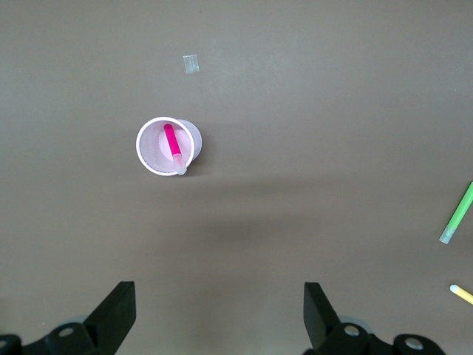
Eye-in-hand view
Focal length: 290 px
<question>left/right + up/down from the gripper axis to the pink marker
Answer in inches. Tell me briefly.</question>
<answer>Approximately 3.1 inches to the left and 2.5 inches up.</answer>
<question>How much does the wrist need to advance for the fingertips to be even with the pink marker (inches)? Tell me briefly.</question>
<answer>10.9 inches.</answer>
